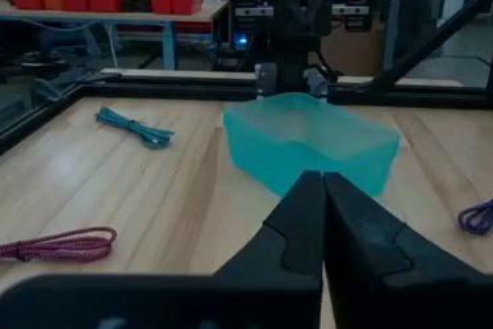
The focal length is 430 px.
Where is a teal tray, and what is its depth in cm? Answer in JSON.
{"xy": [295, 136], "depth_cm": 46.7}
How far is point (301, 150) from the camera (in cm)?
43.5
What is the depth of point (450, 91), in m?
0.78
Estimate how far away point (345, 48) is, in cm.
219.2
